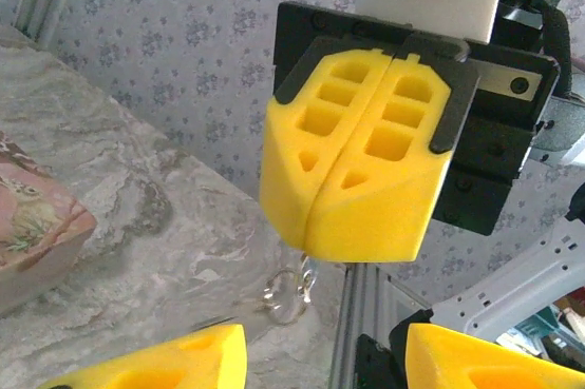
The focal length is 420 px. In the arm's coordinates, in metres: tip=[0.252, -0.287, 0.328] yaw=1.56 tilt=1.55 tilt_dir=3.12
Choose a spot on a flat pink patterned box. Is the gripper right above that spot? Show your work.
Flat pink patterned box: pixel (19, 224)
Where the gripper would land: below the picture
Offset right in the picture ~ -0.148 m
Offset up in the picture ~ 0.208 m
Picture right, in the arm's axes = (cos(yaw), sin(yaw)) = (cos(1.56), sin(1.56)) = (0.011, 1.000)
Picture up, in the arm's axes = (-sin(yaw), cos(yaw)) = (-1.000, 0.011)
Move = offset right * picture right + offset up * picture up = -0.148 * (0.011, 1.000) + 0.208 * (-1.000, 0.011) = (-0.210, -0.146) m
New position = tip + move = (0.252, -0.287) + (-0.210, -0.146) = (0.042, -0.433) m
Distance to move = sqrt((-0.210)**2 + (-0.146)**2) = 0.256 m
Lined up (within 0.02 m)? 0.256 >= 0.02, so no
